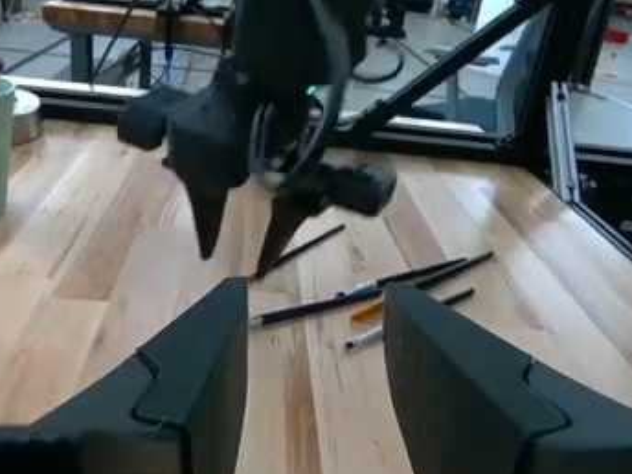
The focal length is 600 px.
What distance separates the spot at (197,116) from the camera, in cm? 33.8 cm
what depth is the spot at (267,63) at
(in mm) 290 mm
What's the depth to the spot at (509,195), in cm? 70.4 cm
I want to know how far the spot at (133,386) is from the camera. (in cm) 6.7 cm
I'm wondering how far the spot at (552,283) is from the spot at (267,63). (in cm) 34.1 cm
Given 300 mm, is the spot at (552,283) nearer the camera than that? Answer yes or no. No
